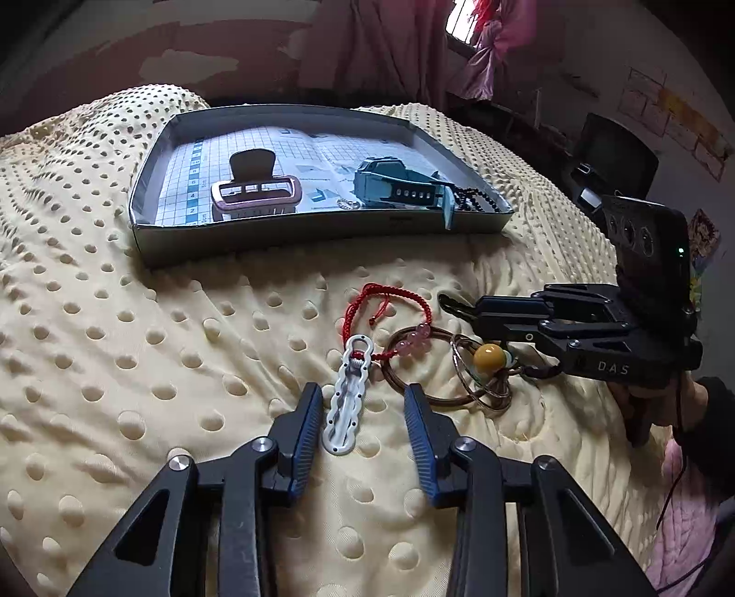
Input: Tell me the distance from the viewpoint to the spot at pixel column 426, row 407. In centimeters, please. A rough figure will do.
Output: 10 centimetres
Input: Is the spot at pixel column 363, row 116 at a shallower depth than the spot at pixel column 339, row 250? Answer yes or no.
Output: no
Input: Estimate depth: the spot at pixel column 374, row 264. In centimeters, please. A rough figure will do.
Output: 18 centimetres
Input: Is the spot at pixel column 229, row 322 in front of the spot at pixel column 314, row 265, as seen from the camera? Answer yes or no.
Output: yes
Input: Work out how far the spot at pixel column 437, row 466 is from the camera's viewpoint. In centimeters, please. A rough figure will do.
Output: 7 centimetres
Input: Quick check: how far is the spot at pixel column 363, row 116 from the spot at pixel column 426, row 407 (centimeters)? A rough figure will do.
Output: 40 centimetres
